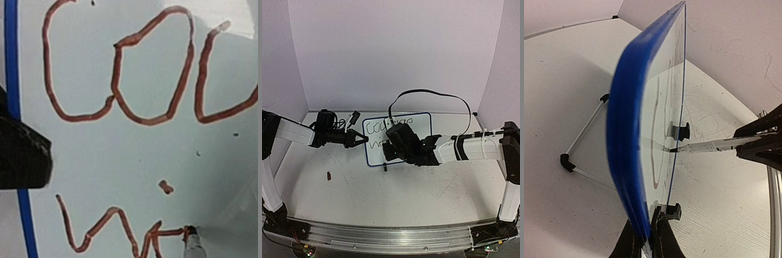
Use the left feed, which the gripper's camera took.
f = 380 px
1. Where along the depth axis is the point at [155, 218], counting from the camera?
around 0.145 m
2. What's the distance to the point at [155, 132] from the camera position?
around 0.132 m
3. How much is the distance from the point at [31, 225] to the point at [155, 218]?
around 0.062 m
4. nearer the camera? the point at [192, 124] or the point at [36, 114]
the point at [192, 124]
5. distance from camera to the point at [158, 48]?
around 0.121 m
